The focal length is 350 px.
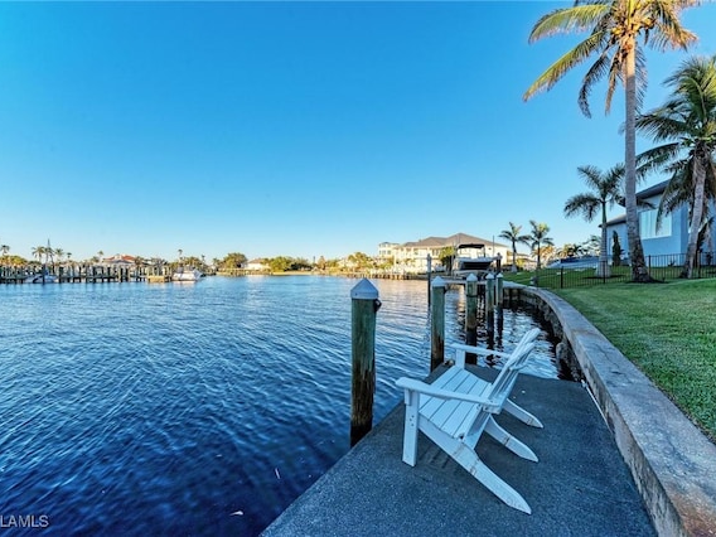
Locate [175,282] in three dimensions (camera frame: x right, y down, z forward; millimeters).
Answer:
(-37927, 3098, 73508)

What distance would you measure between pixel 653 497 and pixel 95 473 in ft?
18.4

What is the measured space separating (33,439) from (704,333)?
10552 mm

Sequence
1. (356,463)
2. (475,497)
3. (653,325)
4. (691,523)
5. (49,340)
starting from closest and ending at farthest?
(691,523)
(475,497)
(356,463)
(653,325)
(49,340)

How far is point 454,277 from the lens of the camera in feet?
111

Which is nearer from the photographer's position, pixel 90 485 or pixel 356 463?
pixel 356 463

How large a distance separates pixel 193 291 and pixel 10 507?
138 ft

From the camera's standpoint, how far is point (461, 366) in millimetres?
4380

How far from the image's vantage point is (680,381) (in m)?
3.65

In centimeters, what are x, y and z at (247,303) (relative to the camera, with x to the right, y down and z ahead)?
(-832, 265, 2654)

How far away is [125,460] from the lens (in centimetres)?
456

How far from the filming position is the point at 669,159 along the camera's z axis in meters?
16.1

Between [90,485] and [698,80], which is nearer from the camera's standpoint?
[90,485]

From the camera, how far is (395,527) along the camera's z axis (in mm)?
2257

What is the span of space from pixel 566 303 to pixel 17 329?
2169cm

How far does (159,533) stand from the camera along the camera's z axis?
3.26 m

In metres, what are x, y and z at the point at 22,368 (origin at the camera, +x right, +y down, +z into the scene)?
(-8.52, 2.55, 9.03)

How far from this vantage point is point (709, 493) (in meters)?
1.89

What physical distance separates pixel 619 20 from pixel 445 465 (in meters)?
17.7

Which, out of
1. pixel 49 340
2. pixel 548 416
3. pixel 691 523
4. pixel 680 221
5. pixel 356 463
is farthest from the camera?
pixel 680 221

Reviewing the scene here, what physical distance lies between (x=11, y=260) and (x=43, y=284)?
3431cm

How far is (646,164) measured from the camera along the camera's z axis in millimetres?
16672
